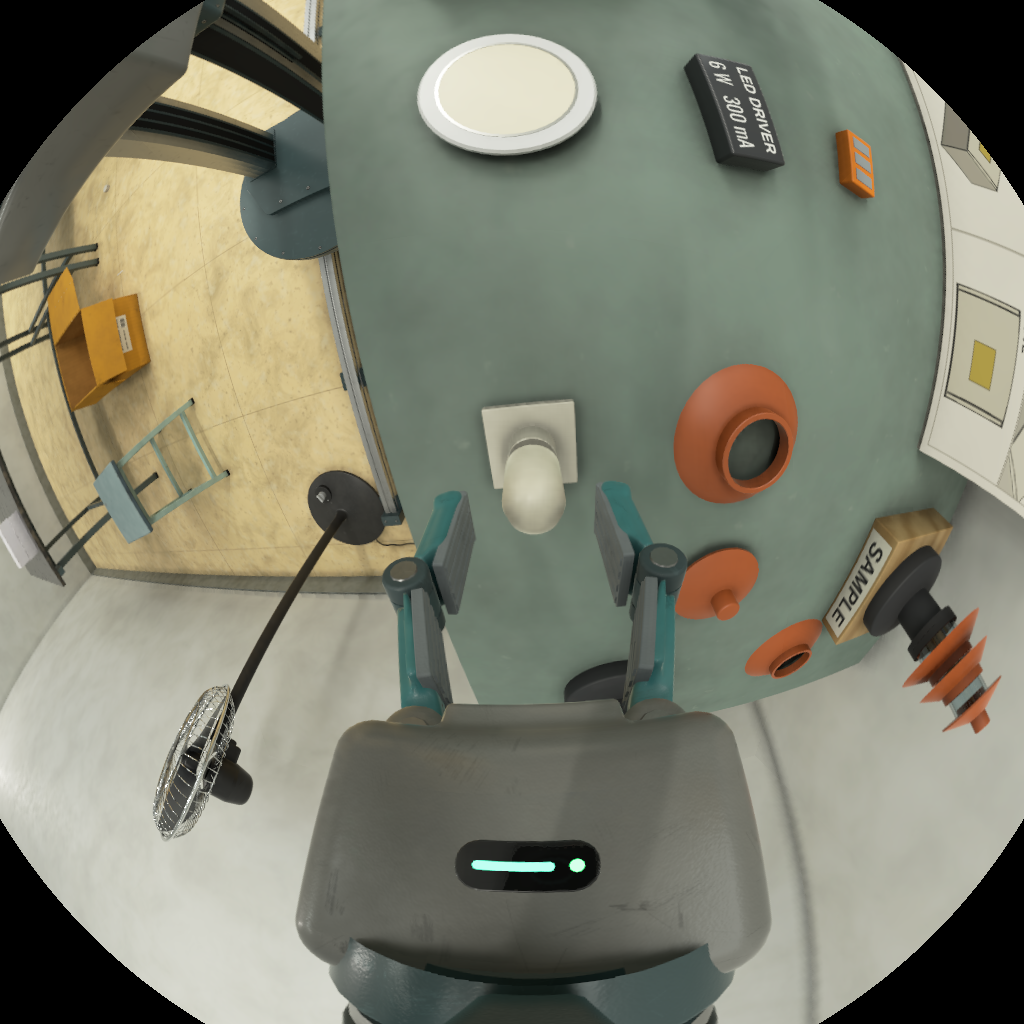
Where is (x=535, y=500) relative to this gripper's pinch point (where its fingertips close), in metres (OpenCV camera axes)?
(0.001, -0.011, 0.003)

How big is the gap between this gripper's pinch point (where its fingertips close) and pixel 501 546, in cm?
11.4

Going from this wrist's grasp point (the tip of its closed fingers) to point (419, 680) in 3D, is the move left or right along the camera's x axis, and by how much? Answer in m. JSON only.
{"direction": "left", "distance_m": 0.029}

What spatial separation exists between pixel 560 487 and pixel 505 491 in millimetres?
23

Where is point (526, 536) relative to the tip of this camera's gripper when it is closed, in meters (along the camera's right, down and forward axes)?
(0.002, 0.010, 0.106)

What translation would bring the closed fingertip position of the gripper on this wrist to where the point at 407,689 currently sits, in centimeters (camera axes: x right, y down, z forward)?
(-3.3, 3.6, -5.9)

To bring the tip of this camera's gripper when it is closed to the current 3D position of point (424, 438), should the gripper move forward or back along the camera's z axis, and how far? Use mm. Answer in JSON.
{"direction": "forward", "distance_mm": 68}

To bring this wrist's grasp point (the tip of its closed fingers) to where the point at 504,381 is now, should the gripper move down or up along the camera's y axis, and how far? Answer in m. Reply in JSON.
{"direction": "up", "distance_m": 0.077}

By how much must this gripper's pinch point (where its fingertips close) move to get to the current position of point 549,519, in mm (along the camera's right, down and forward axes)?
(7, -4, 7)

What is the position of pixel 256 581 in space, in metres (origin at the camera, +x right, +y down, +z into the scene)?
(-1.272, 0.346, 1.456)

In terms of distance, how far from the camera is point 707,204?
0.119 metres

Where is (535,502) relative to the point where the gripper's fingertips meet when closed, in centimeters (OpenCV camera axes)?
(0.1, -1.1, 0.3)

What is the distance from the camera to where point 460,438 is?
20.4 centimetres

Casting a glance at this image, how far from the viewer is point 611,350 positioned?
17.1 cm

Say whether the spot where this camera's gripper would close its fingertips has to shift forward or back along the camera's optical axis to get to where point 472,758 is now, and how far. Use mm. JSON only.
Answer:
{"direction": "back", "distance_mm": 90}

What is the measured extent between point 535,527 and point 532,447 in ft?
0.140

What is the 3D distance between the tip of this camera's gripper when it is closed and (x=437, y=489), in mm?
105

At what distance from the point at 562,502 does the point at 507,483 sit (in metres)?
0.024

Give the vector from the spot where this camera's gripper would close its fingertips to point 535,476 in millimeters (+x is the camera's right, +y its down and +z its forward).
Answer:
(1, -21, 7)

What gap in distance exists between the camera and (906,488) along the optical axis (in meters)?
0.199
